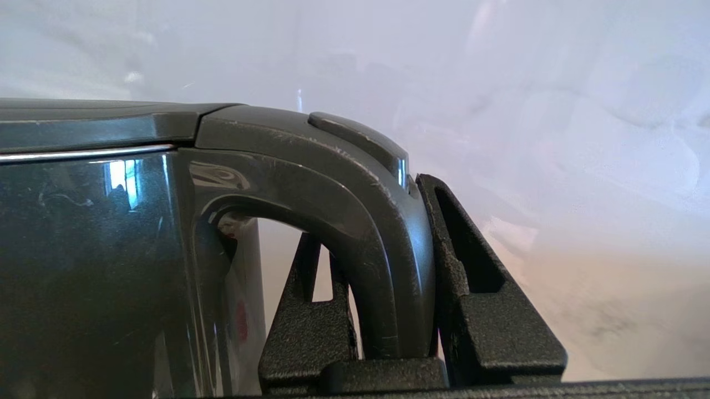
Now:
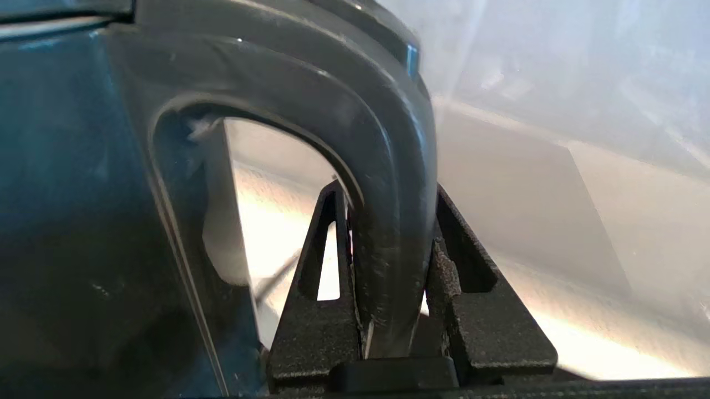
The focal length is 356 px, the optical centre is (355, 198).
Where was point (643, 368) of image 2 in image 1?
out of view
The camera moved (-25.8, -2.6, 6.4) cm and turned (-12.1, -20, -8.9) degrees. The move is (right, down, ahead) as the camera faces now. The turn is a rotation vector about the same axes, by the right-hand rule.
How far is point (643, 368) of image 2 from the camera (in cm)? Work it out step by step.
Match in image 1: out of view, so can't triangulate
Depth: about 32.0 cm
